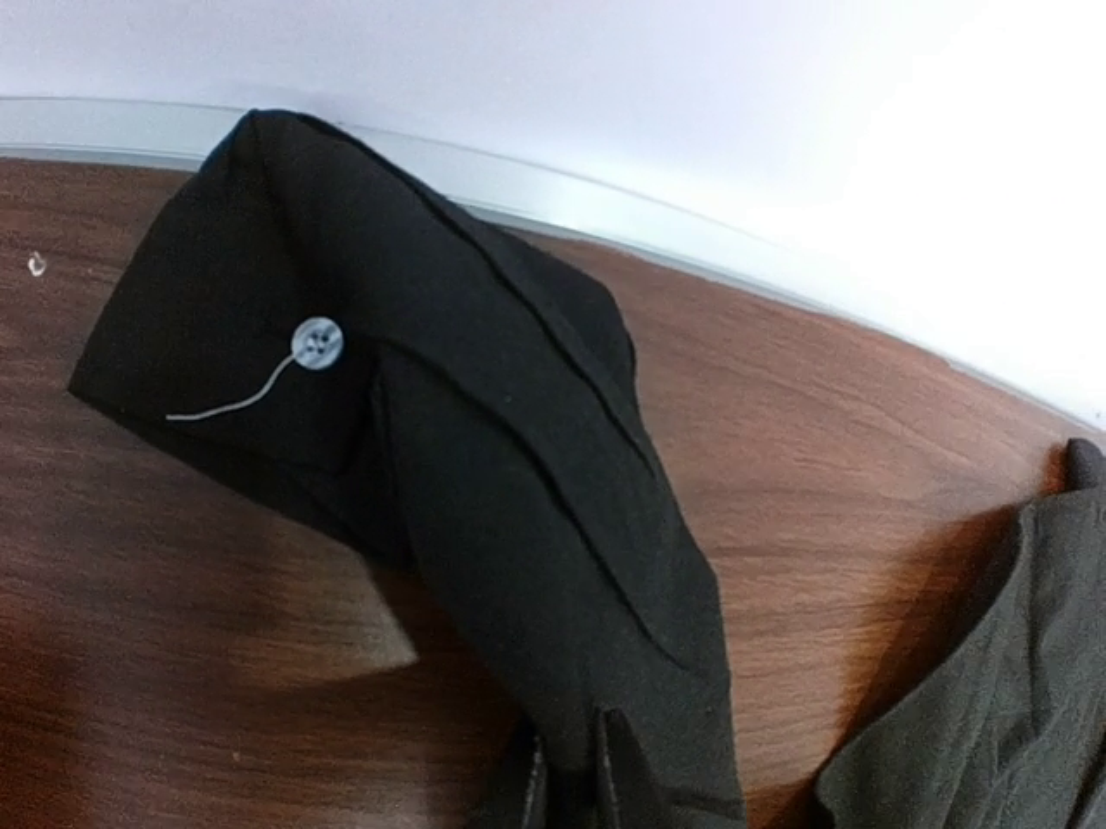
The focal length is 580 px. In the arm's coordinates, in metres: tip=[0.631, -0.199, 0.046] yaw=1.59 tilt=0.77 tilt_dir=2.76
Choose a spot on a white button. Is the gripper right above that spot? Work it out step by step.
White button: at (317, 341)
Spot straight below the gripper: (573, 733)
Error right in the picture ~ -0.051 m
Error up in the picture ~ 0.075 m
Picture right, in the arm's axes = (cos(yaw), sin(yaw)) = (cos(1.59), sin(1.59)) = (-0.019, 1.000)
Picture up, in the arm's axes = (-sin(yaw), cos(yaw)) = (-1.000, -0.019)
Move = error right * picture right + error up * picture up = -0.051 * (-0.019, 1.000) + 0.075 * (-1.000, -0.019) = (-0.074, -0.052) m
Goal = tip + move = (0.631, -0.199) + (-0.074, -0.052) = (0.557, -0.251) m
Length of the move = sqrt((-0.074)**2 + (-0.052)**2) = 0.090 m
Lined up (within 0.02 m)? 0.090 >= 0.02, so no
